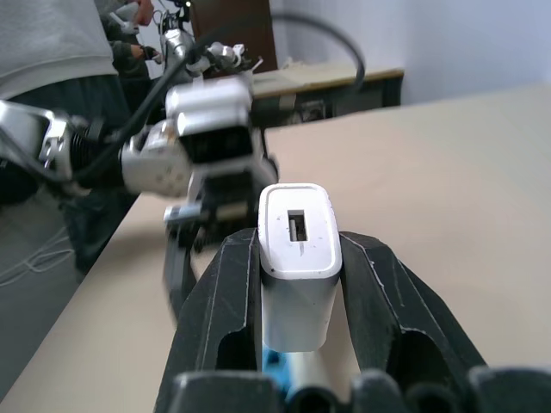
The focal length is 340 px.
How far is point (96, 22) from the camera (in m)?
0.883
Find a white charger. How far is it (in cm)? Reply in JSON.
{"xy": [298, 259], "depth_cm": 8.8}
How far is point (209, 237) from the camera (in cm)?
21.0
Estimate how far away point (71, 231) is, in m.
0.890
